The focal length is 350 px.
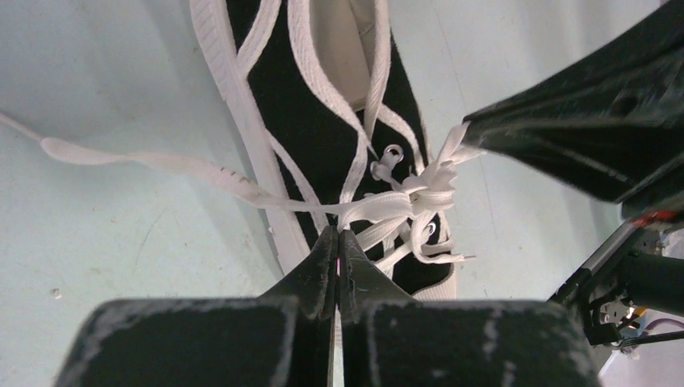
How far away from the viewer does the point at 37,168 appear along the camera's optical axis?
5.52 inches

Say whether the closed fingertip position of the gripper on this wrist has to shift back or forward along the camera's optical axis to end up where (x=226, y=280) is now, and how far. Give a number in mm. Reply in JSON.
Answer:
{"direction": "forward", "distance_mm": 31}

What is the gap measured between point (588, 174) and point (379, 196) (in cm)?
10.3

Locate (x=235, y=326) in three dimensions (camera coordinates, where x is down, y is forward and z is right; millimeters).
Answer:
(12, 32, -10)

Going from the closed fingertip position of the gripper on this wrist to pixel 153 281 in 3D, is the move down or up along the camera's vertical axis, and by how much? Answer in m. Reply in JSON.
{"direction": "down", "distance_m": 0.024}

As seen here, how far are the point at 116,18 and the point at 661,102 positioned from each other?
213 millimetres

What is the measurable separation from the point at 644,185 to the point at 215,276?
199mm

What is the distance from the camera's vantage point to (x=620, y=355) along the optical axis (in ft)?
1.426

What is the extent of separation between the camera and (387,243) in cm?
17.3

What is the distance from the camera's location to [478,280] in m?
0.287

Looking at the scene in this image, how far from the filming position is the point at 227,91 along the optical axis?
163 mm

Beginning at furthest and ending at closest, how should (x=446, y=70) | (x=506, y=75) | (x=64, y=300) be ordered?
(x=506, y=75) > (x=446, y=70) > (x=64, y=300)

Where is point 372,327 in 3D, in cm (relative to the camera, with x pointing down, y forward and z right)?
(1.3, 3.4, 0.3)

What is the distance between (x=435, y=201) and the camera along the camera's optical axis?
0.155 metres

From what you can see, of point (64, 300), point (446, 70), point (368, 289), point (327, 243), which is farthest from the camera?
point (446, 70)

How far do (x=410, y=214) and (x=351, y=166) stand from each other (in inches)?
1.30

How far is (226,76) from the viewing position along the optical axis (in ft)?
0.507

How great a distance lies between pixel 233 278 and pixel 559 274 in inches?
13.02

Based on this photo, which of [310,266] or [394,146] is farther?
[394,146]

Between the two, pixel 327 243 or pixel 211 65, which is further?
pixel 211 65

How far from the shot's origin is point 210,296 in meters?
0.183

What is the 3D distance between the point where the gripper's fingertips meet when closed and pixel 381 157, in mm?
39

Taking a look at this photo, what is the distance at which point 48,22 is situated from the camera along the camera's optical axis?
0.141m

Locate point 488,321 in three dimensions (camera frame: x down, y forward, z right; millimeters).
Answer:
(12, 33, 14)

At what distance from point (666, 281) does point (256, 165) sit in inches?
17.66

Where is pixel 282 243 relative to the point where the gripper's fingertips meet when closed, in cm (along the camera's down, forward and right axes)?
(0.7, 2.7, -2.9)

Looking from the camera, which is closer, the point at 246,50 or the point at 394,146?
the point at 246,50
